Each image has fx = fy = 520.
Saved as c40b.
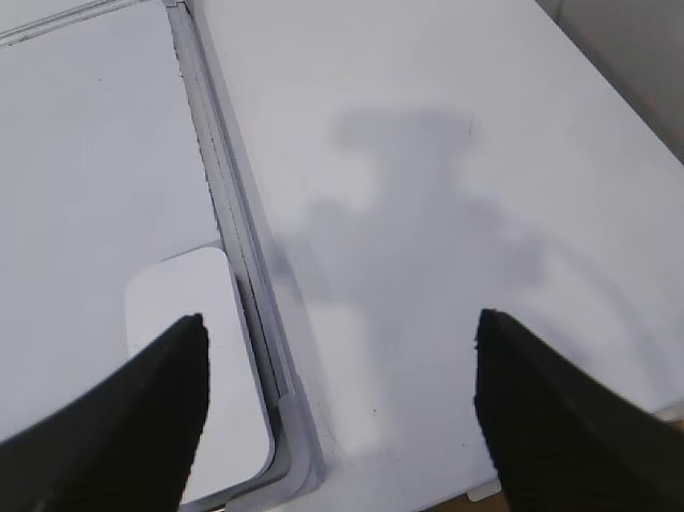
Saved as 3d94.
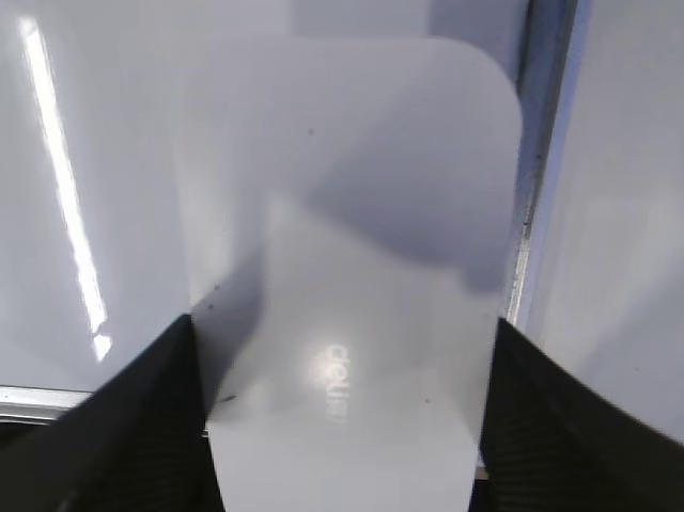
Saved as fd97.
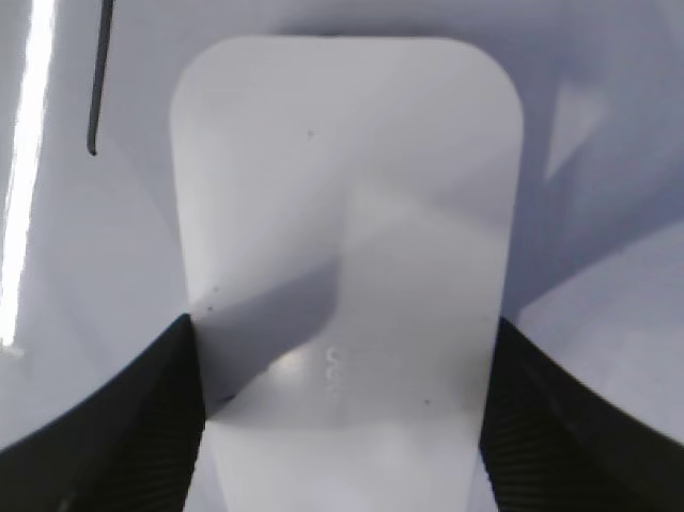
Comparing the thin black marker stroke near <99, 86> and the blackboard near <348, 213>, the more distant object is the thin black marker stroke.
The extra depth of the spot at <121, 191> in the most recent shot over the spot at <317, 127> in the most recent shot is 4.8 cm.
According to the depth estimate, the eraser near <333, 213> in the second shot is 9.4 cm from the camera.
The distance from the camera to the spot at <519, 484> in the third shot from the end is 9.6 cm.
